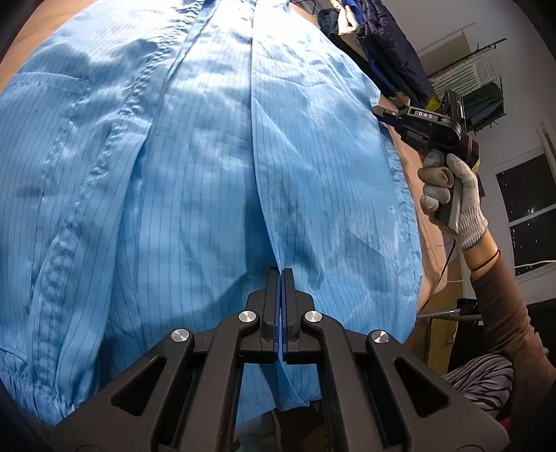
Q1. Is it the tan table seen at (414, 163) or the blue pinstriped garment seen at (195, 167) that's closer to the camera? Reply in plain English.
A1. The blue pinstriped garment is the nearer one.

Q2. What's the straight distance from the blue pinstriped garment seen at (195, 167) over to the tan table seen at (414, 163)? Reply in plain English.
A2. It comes to 44.9 centimeters.

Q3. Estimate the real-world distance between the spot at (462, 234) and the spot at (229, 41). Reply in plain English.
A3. Best guess: 28.7 centimeters.

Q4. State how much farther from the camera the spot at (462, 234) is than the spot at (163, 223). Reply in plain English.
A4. 5.5 centimeters, approximately.

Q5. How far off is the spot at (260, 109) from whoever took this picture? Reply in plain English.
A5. About 13.6 centimeters from the camera.

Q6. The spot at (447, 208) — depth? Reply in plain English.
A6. 15.4 centimeters or so.

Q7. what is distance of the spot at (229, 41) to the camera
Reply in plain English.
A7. Roughly 14.8 centimeters from the viewpoint.

